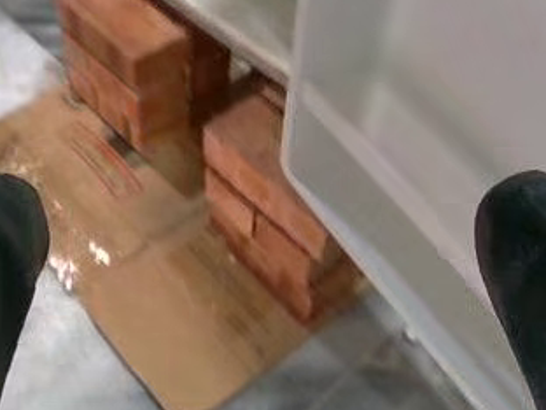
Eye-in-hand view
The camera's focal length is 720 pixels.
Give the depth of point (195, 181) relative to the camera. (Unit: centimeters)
102.6
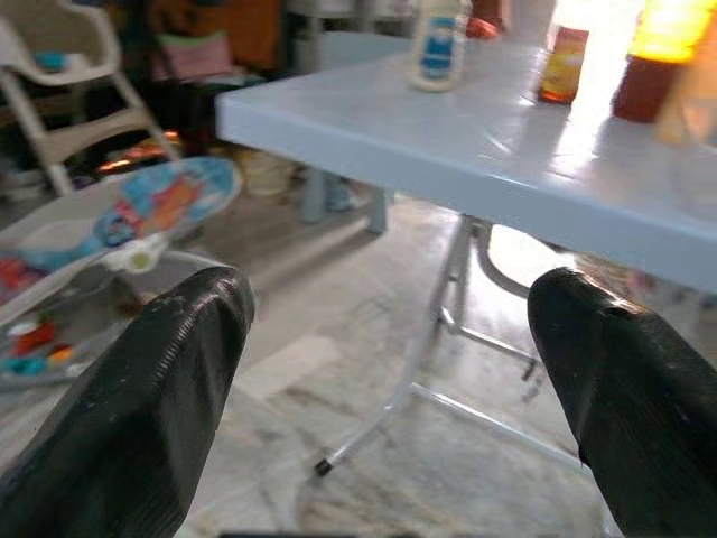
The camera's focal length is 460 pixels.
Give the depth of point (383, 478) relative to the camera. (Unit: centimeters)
87.9
